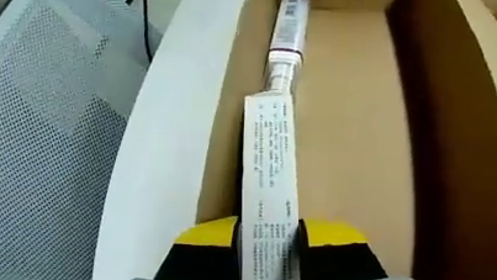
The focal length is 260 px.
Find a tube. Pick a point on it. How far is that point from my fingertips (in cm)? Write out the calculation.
Where the fingertips would meet: pixel (291, 211), depth ≈ 12.8 cm
Tube: pixel (290, 27), depth ≈ 22.2 cm
Forward = object depth - fingertip depth = 22.2 - 12.8 = 9.4 cm
Right of the fingertips ≈ 0.7 cm
Down from the fingertips ≈ -12.4 cm
Distance = √(forward² + right² + down²) = √(9.4² + 0.7² + (-12.4)²) = 15.6 cm
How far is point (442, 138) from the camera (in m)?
0.159
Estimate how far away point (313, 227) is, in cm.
9.9
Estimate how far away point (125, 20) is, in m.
0.252
